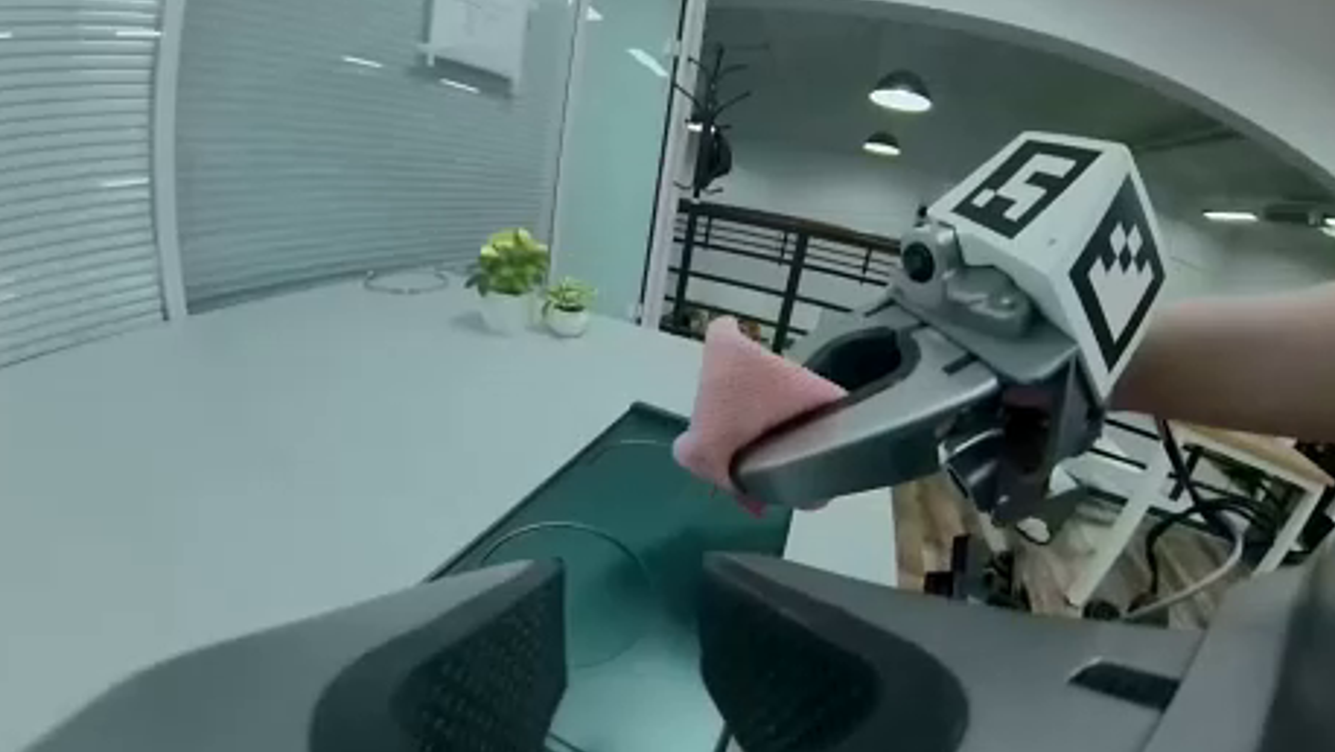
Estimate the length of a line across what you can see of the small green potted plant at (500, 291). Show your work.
True span ≈ 15.1 cm
Edge pixels: (487, 326), (525, 231)
Span in the image = √((525 - 487)² + (326 - 231)²) = 102 px
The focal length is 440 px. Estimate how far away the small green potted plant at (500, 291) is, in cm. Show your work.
Depth = focal length · true span / span in the image = 440 · 15.1 / 102 = 65.1 cm
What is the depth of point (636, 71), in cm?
171.7
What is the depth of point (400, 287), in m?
0.817
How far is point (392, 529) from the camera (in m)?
0.270
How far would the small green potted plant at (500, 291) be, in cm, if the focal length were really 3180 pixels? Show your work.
Depth = focal length · true span / span in the image = 3180 · 15.1 / 102 = 470.8 cm
